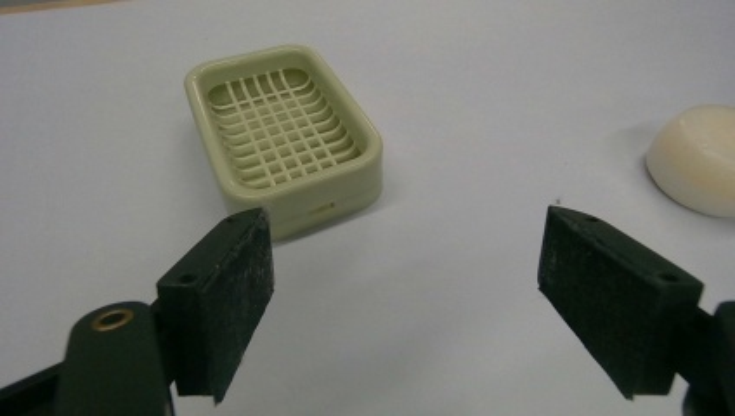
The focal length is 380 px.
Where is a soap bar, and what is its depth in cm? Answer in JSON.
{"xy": [699, 160], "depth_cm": 20.2}
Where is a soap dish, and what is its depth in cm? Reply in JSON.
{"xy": [283, 137], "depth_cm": 21.5}
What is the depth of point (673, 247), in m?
0.200
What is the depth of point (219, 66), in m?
0.232
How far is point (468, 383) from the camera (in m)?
0.155
